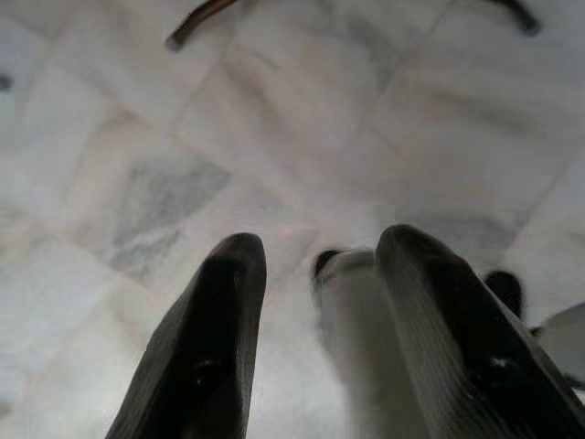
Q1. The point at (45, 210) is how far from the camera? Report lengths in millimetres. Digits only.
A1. 667

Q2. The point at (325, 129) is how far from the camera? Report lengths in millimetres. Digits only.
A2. 648

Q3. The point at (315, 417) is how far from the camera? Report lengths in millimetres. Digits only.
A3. 607

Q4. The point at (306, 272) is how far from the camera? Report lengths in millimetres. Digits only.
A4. 629

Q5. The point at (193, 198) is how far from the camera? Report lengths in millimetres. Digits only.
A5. 651

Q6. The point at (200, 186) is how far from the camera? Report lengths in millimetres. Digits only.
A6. 652

